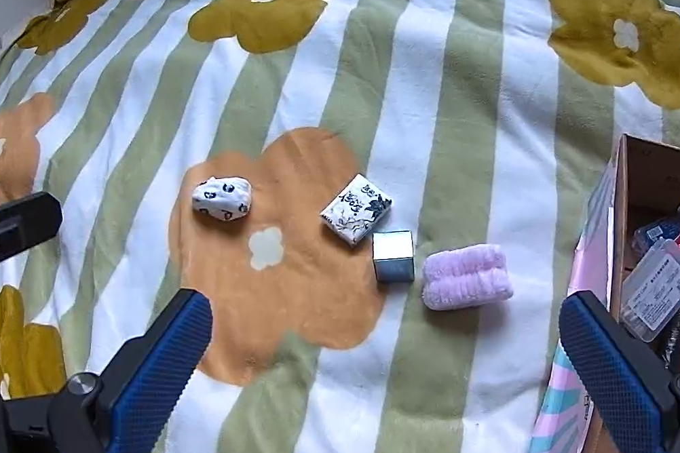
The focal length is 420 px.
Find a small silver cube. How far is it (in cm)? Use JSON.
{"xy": [393, 255], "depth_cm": 37.9}
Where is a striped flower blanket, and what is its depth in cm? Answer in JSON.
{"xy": [450, 94], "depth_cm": 49.2}
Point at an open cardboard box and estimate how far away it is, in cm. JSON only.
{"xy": [619, 230], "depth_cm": 29.2}
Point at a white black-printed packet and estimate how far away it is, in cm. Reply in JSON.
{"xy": [356, 218], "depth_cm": 42.3}
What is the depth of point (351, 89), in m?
0.516
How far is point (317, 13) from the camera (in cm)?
57.1
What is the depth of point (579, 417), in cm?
23.4
